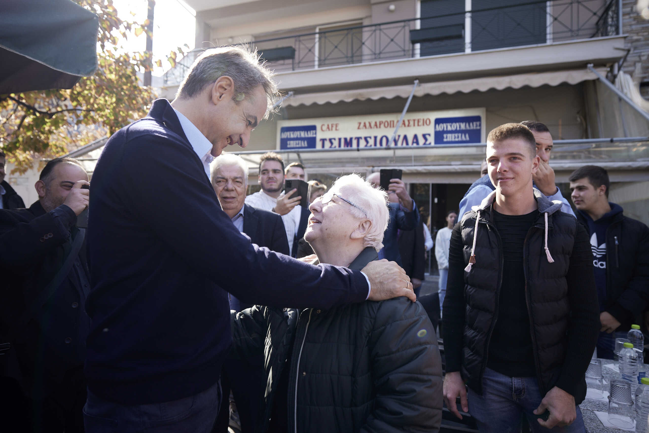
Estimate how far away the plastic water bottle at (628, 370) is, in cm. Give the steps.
Opposite edges: (630, 343), (632, 393)
Physical size ≈ 30.8 cm
Apparent size = √((632 - 630)² + (393 - 343)²) = 50 px
Focal length ≈ 380 px
Distance from the camera = focal length × physical size / apparent size = 380 × 30.8 / 50 = 234.1 cm
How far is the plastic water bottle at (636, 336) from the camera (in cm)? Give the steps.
Opposite edges: (636, 324), (636, 348)
Physical size ≈ 18.3 cm
Apparent size = 348 - 324 = 24 px
Distance from the camera = focal length × physical size / apparent size = 380 × 18.3 / 24 = 289.8 cm
